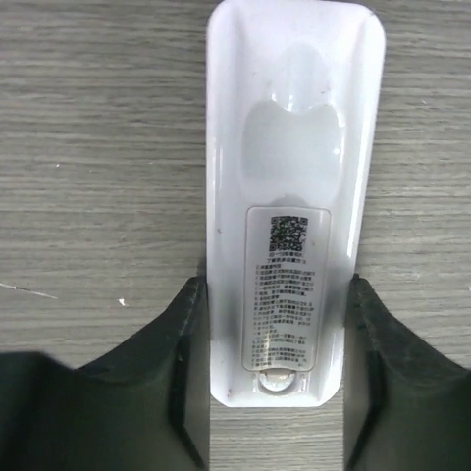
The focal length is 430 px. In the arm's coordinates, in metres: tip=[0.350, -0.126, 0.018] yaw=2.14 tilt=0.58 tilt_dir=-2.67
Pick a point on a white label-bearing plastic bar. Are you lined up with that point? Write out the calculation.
White label-bearing plastic bar: at (295, 49)
Going straight down, the gripper lands at: (276, 288)
Error right in the image ≈ 0.004 m
Error up in the image ≈ 0.076 m
Image right, in the arm's axes = (cos(yaw), sin(yaw)) = (cos(2.14), sin(2.14)) = (-0.539, 0.842)
Image up, in the arm's axes = (-sin(yaw), cos(yaw)) = (-0.842, -0.539)
Move = error right × image right + error up × image up = 0.004 × (-0.539, 0.842) + 0.076 × (-0.842, -0.539) = (-0.066, -0.038) m
Goal = tip + move = (0.350, -0.126) + (-0.066, -0.038) = (0.284, -0.164) m
Length of the move = √((-0.066)² + (-0.038)²) = 0.076 m
Lined up (within 0.02 m)? 0.076 ≥ 0.02, so no
